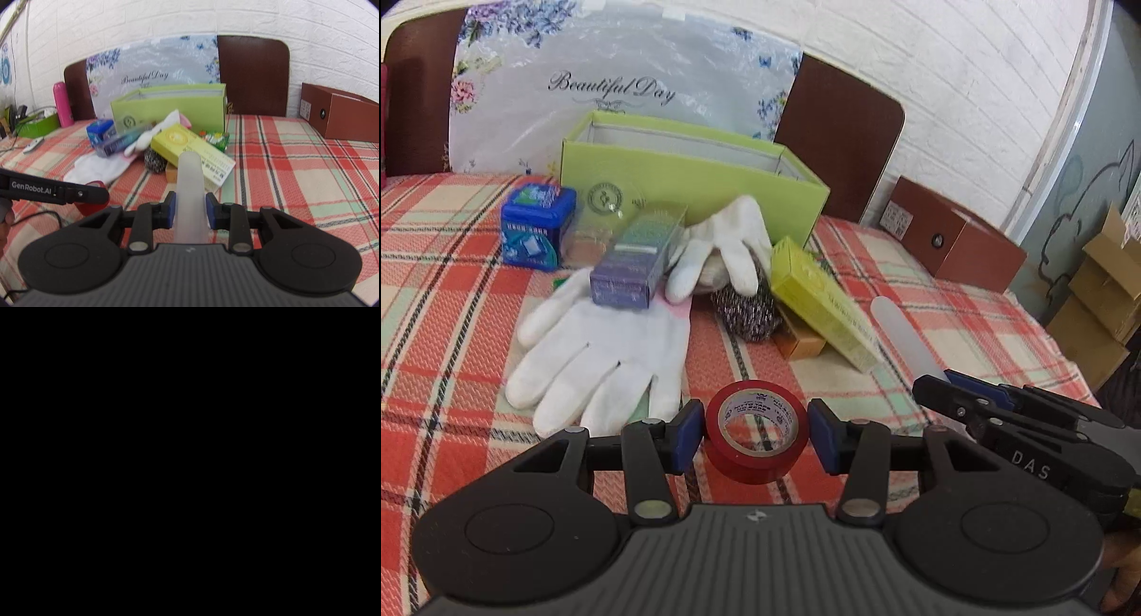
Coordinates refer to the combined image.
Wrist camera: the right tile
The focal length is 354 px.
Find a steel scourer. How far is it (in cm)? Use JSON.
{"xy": [744, 310], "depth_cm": 25.6}
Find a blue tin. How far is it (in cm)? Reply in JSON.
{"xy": [536, 228], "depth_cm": 22.3}
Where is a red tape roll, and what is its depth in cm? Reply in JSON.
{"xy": [756, 429], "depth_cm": 21.2}
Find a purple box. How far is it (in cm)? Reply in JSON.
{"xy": [640, 261], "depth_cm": 22.0}
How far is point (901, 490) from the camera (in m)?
0.20
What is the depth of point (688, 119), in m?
0.41
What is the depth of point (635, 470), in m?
0.07
